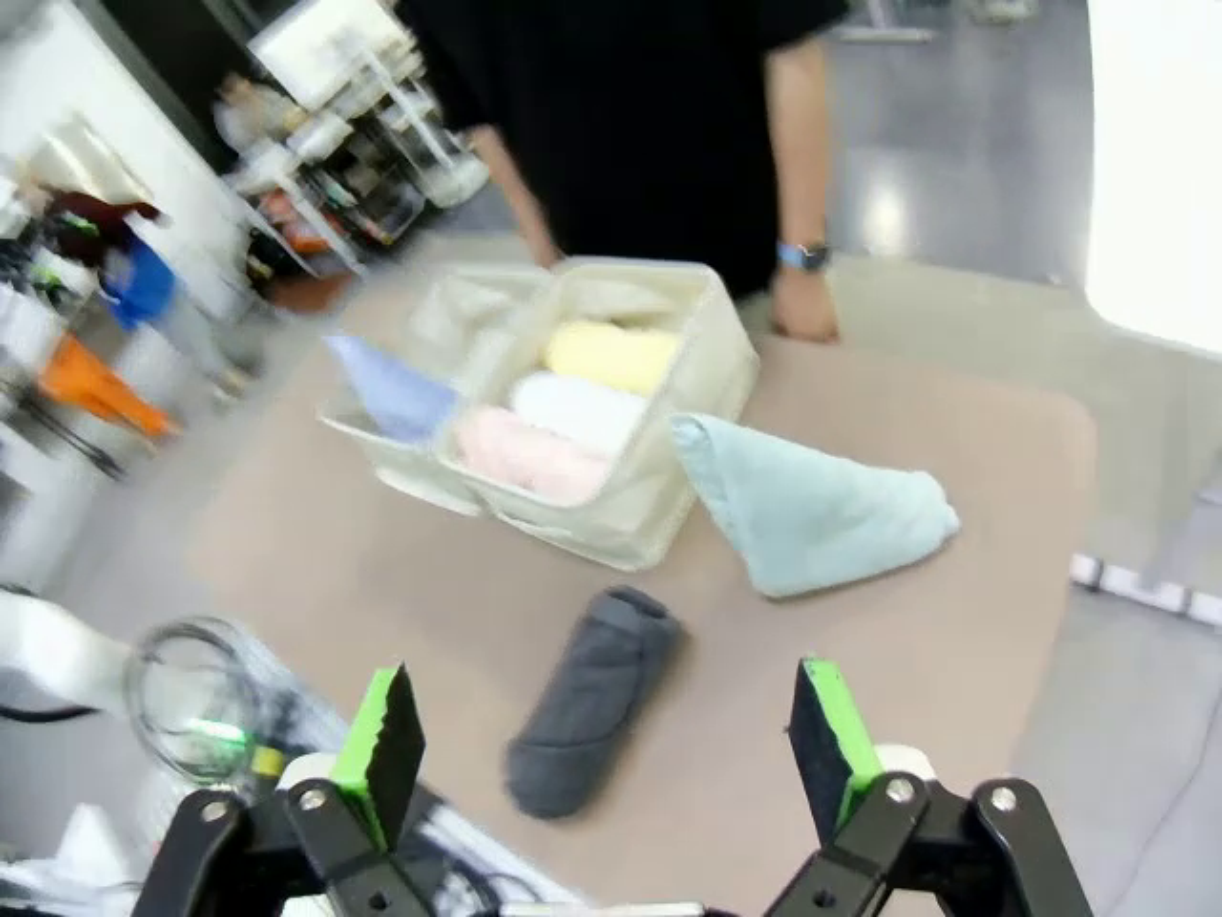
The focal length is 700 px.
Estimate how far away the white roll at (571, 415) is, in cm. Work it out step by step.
Actual size ≈ 6.4 cm
Opposite edges: (562, 436), (588, 380)
Apparent size = √((588 - 562)² + (436 - 380)²) = 62 px
Depth = focal length × actual size / apparent size = 700 × 6.4 / 62 = 72.3 cm
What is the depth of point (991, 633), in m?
0.502
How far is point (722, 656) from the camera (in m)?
0.591
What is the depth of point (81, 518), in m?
3.405
